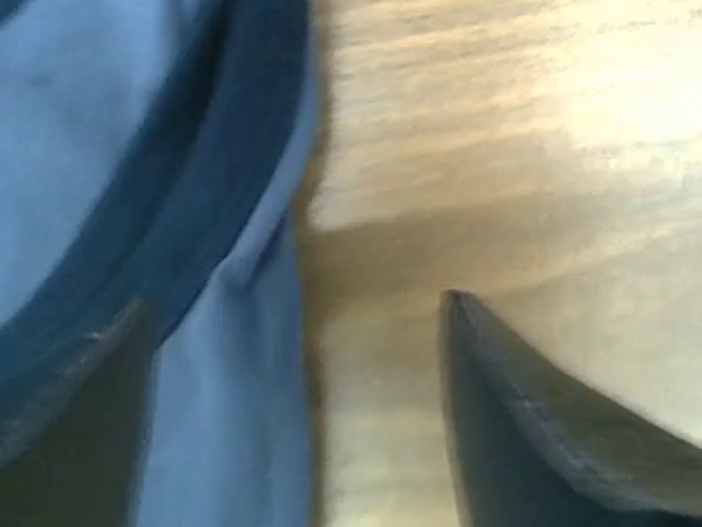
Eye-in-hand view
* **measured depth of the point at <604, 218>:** 18 cm
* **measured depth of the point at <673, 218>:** 18 cm
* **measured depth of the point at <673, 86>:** 17 cm
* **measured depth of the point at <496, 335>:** 12 cm
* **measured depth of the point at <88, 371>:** 11 cm
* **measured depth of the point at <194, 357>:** 20 cm
